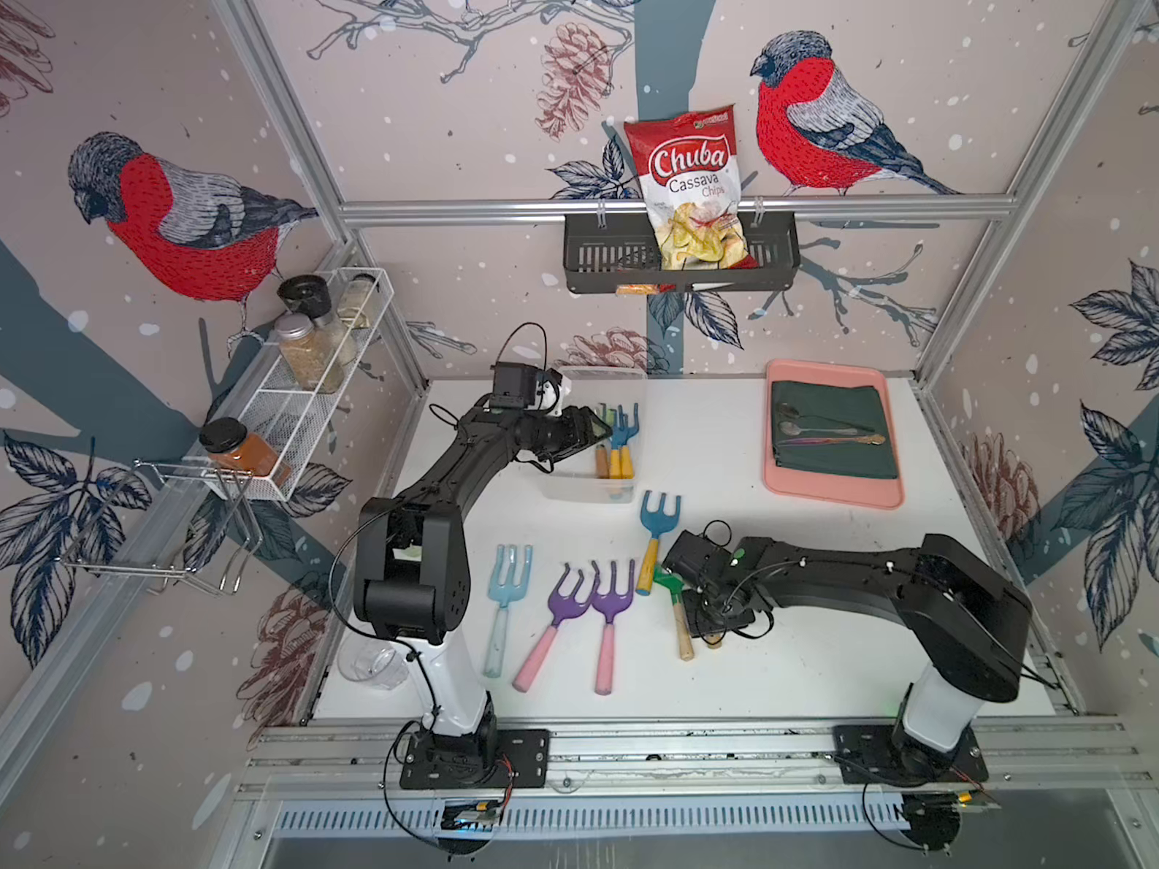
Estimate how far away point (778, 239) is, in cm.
95.4
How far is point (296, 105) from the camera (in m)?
0.815
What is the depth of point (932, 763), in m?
0.646
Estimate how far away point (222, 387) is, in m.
0.721
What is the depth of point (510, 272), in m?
1.087
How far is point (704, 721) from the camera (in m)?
0.801
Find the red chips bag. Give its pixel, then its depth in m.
(689, 164), 0.830 m
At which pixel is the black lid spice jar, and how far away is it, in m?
(308, 296), 0.740 m
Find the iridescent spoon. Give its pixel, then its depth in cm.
(878, 438), 110.7 cm
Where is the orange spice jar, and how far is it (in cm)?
(228, 444), 59.9 cm
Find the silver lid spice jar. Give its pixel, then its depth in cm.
(318, 364), 74.2 cm
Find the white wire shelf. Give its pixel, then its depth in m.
(258, 442), 0.637 m
